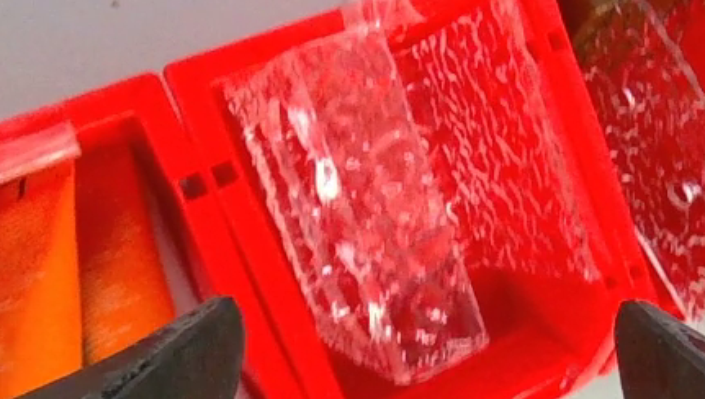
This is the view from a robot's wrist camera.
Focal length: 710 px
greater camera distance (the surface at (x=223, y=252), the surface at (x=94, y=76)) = surface at (x=94, y=76)
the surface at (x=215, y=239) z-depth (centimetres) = 21
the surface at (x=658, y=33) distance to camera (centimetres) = 25
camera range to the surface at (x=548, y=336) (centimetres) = 30
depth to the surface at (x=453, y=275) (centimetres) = 20
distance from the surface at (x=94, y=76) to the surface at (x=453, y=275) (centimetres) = 16
